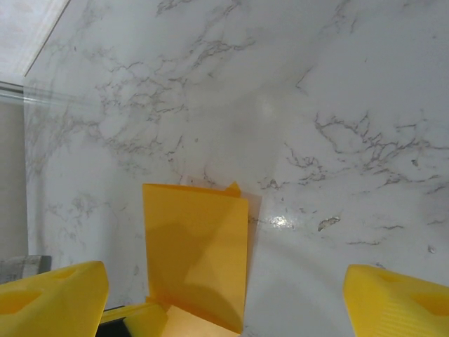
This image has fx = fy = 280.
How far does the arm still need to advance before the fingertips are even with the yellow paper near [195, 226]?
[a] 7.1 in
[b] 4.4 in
[b]

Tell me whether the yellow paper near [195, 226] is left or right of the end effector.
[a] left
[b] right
[a]

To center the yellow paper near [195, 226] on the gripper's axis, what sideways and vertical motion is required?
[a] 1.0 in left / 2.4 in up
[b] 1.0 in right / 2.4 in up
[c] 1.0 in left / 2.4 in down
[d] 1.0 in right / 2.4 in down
[c]

